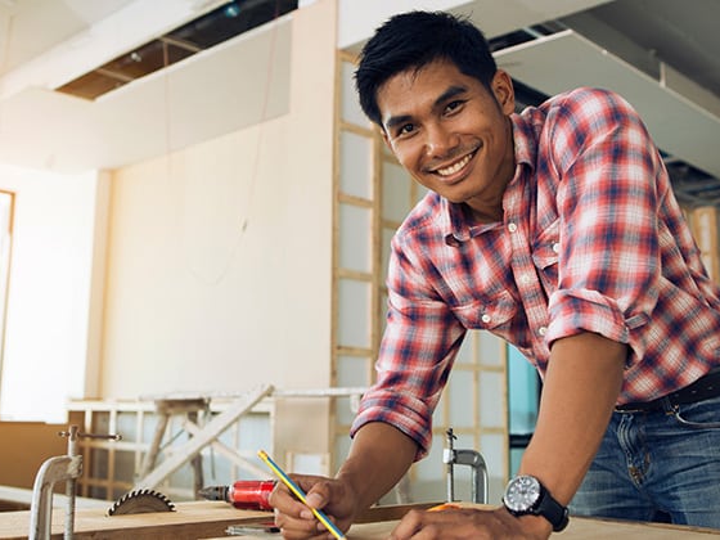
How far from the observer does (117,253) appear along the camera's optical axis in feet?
23.6

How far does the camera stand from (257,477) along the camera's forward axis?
194 inches

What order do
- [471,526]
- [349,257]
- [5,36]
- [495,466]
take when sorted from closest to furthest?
[471,526] → [349,257] → [495,466] → [5,36]

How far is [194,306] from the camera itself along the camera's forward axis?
6411 mm

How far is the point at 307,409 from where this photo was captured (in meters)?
4.18

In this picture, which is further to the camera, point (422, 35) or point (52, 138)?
point (52, 138)

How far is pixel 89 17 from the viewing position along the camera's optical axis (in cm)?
564

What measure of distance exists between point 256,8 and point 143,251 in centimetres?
278

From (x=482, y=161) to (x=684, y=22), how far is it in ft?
15.1

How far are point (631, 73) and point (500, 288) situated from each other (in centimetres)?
413

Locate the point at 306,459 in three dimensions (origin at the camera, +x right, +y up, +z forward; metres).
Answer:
(-0.26, -0.92, 4.15)

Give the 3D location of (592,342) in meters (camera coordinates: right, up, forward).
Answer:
(0.24, -0.08, 0.90)

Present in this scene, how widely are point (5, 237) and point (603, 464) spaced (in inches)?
297

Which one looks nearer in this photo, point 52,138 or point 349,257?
point 349,257

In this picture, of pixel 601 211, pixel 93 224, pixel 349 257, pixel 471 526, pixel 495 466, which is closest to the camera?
pixel 471 526

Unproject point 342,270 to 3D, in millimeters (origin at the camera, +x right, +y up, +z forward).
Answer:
(-84, -3, 4132)

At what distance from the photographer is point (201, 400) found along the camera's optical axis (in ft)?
15.0

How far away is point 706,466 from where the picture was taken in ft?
3.80

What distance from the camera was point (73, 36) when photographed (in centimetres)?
591

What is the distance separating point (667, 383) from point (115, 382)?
6.35 metres

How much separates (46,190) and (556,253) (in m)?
7.32

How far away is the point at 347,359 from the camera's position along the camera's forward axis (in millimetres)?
4128

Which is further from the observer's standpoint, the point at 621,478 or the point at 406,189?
the point at 406,189
